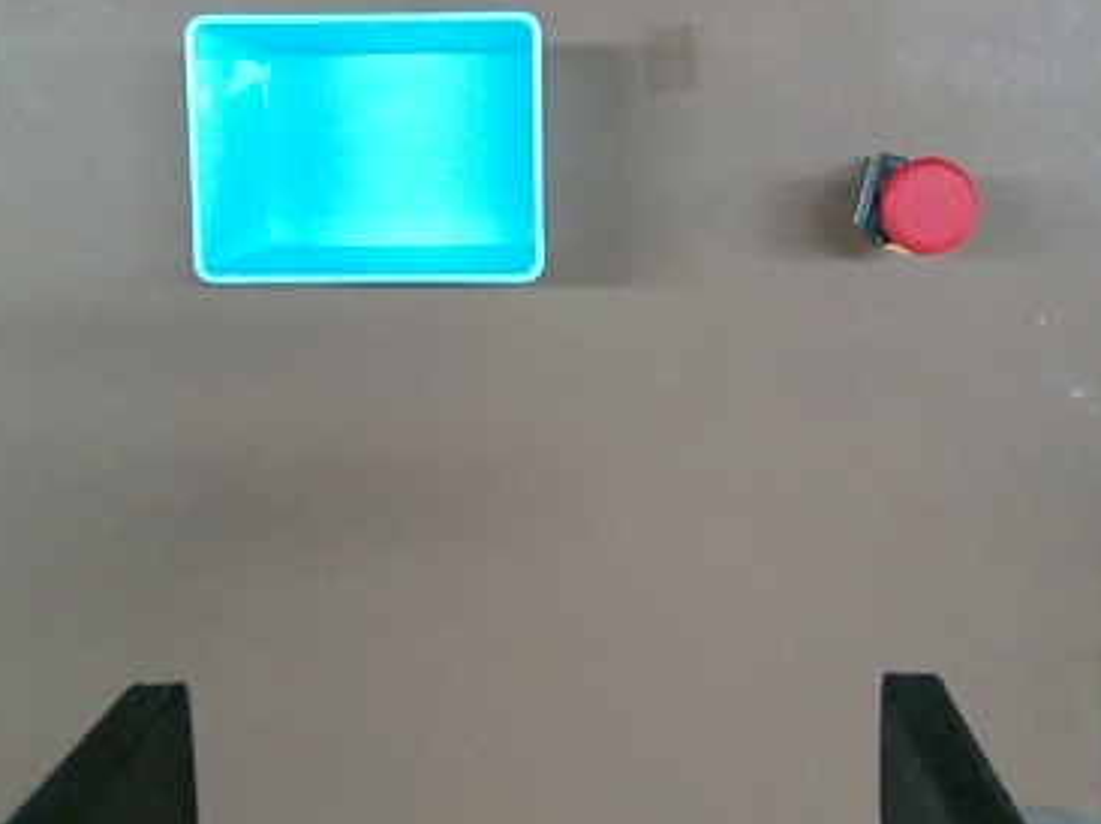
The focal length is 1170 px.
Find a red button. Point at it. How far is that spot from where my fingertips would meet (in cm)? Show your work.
Where the fingertips would meet: at (543, 706), depth ≈ 16.4 cm
Red button: at (931, 206), depth ≈ 46.2 cm
Ahead = object depth − fingertip depth = 46.2 − 16.4 = 29.8 cm
Right of the fingertips ≈ 13.5 cm
Down from the fingertips ≈ -8.6 cm
Distance = √(ahead² + right² + down²) = √(29.8² + 13.5² + (-8.6)²) = 33.8 cm
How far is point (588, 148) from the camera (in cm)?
53.8
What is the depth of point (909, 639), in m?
0.557
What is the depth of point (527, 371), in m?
0.549
